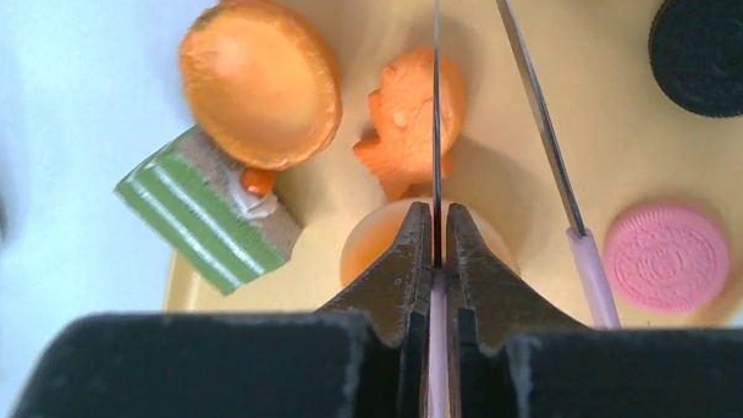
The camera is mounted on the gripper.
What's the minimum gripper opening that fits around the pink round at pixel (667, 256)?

0.044 metres.

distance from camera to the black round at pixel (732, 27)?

0.159 metres.

